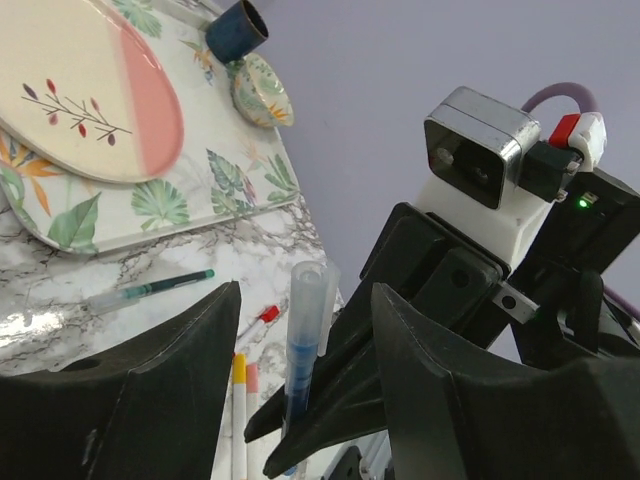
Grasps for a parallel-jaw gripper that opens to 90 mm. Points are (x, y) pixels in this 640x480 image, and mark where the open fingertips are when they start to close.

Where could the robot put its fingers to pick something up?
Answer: [[253, 310], [263, 333]]

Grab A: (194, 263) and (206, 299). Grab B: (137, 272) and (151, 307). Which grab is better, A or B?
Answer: B

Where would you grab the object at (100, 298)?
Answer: [[148, 267], [158, 309]]

